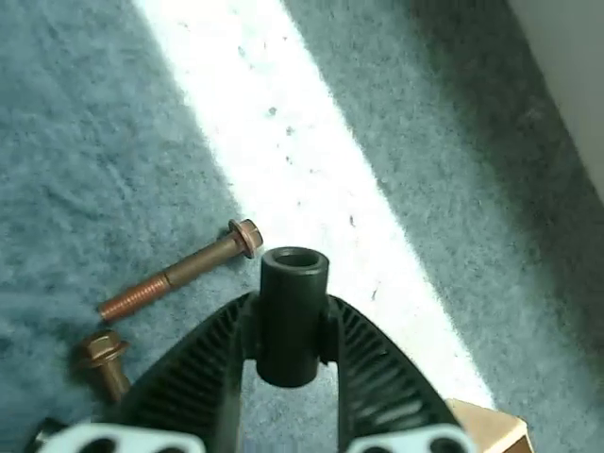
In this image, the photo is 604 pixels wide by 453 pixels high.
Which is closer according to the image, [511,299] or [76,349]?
[76,349]

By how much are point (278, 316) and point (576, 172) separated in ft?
1.001

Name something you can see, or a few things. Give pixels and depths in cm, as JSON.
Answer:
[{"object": "black sleeve", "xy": [290, 306], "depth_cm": 11.2}]

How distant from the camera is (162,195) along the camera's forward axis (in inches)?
7.65

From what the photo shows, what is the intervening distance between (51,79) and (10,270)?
81mm

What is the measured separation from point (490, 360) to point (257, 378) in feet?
0.495

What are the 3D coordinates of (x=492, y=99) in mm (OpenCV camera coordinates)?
(124, -88, 296)

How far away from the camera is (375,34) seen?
258mm

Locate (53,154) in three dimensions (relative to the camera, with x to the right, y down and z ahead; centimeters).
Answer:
(-10.8, -3.0, 17.8)

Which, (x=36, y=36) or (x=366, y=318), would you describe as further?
(x=36, y=36)

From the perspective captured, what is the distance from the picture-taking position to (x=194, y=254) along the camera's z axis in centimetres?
19.0

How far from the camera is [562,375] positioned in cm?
29.2

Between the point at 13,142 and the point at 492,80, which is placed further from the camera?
the point at 492,80

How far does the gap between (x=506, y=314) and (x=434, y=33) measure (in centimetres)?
18.9

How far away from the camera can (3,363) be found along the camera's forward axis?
0.532 ft

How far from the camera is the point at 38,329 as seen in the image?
6.63 inches

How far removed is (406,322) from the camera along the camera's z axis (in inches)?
9.57

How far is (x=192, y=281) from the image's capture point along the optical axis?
0.195 metres
